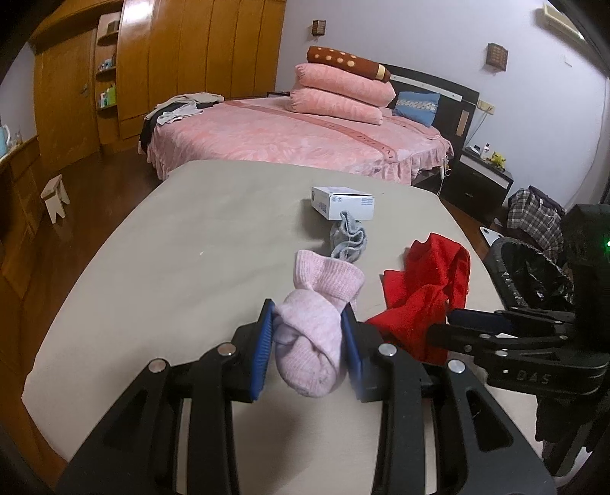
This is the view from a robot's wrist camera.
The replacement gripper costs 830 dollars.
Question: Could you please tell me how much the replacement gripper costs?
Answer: 830 dollars

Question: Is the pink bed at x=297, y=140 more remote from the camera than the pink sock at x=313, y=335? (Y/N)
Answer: Y

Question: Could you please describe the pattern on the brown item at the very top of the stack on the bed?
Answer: It has a pattern of light-coloured spots on a brown background.

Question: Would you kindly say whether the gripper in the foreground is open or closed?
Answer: Closed around an item

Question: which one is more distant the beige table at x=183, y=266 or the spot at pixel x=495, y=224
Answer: the spot at pixel x=495, y=224

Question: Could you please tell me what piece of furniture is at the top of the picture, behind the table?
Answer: A bed

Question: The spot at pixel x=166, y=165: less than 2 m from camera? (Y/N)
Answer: Y

